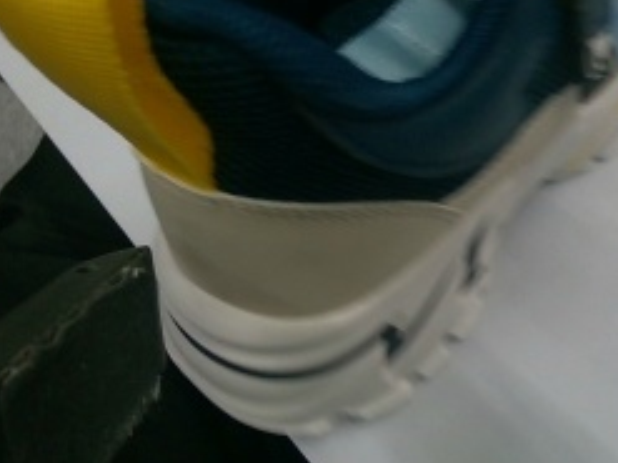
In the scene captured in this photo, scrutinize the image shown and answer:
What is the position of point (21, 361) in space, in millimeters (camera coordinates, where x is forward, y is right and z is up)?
(62, -30, -14)

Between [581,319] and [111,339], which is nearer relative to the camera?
[111,339]

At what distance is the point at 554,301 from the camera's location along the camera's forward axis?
144 millimetres

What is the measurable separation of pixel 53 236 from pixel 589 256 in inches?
10.81

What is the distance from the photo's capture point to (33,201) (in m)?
0.325

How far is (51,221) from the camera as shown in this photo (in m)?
0.316

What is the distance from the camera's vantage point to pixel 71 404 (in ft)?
0.225

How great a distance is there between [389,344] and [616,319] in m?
0.064

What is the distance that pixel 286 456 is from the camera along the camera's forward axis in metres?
0.145

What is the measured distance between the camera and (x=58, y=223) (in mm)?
313

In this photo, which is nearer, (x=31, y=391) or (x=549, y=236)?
(x=31, y=391)

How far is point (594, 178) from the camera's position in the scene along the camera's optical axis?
0.161 m

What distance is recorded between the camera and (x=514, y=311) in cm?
14.6

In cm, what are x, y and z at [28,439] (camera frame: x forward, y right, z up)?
(6.2, -3.0, -2.2)

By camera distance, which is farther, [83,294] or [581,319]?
[581,319]

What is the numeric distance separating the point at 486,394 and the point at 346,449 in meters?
0.039

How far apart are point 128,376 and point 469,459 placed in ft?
0.290
